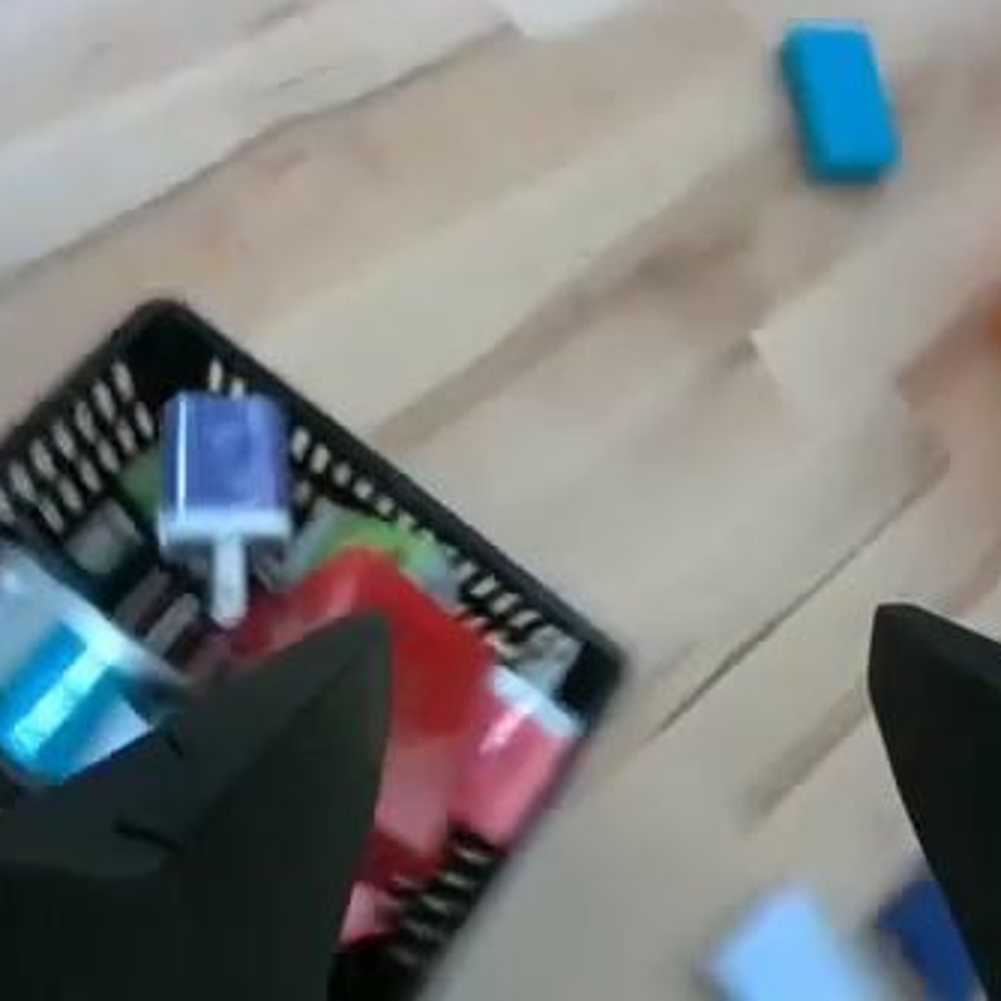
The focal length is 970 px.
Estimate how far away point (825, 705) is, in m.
0.33
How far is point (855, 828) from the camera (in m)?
0.32
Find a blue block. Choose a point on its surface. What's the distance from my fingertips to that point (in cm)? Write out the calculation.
Where the fingertips would meet: at (641, 641), depth ≈ 11.0 cm
Blue block: at (852, 145), depth ≈ 38.0 cm
Ahead = object depth - fingertip depth = 38.0 - 11.0 = 27.0 cm
Right of the fingertips ≈ 10.8 cm
Down from the fingertips ≈ -14.7 cm
Total distance = √(ahead² + right² + down²) = √(27.0² + 10.8² + (-14.7)²) = 32.6 cm
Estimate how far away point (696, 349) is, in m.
0.35
